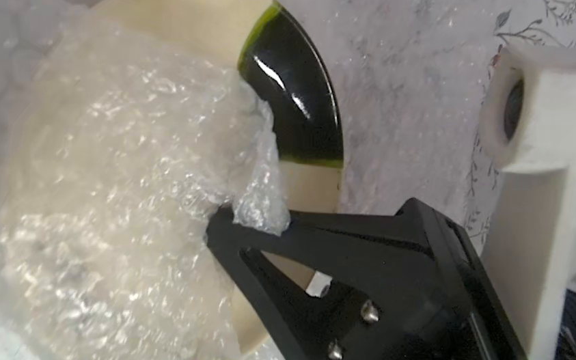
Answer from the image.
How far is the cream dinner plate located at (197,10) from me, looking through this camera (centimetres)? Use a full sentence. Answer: In camera coordinates, the cream dinner plate located at (197,10) has a depth of 17.4 cm.
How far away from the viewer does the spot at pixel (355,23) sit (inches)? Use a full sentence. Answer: The z-distance from the camera to the spot at pixel (355,23) is 9.1 in.
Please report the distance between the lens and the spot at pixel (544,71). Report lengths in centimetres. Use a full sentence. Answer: The estimated depth of the spot at pixel (544,71) from the camera is 13.0 cm.
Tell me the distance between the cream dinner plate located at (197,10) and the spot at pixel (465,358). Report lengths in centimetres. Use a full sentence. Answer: Between the cream dinner plate located at (197,10) and the spot at pixel (465,358), the distance is 14.6 cm.
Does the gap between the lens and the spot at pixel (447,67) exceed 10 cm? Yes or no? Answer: Yes.
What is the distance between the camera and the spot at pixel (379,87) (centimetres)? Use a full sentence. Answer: Along the camera's viewing axis, the spot at pixel (379,87) is 24.9 cm out.
